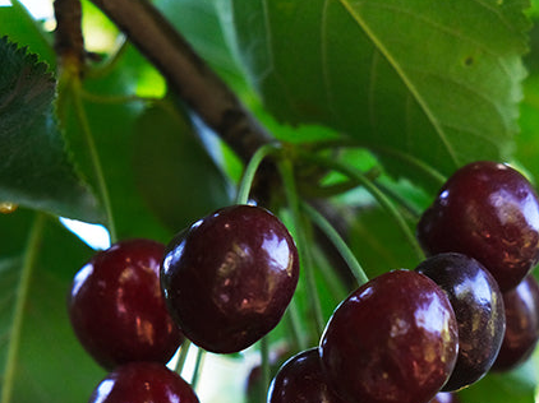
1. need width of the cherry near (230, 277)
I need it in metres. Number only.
0.024
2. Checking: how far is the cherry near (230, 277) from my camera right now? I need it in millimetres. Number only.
236
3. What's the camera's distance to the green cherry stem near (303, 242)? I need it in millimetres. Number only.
273
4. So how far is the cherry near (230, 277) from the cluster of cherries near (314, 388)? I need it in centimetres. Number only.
2.4
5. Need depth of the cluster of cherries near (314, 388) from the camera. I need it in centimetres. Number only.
24.3
